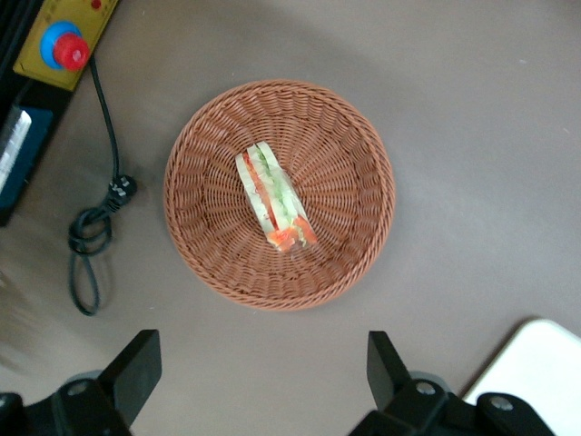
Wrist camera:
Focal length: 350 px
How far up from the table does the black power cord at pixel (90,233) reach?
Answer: It's 3.1 cm tall.
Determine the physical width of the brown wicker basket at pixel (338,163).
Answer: It measures about 29.1 cm.
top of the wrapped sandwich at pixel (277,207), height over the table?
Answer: Its top is 12.9 cm up.
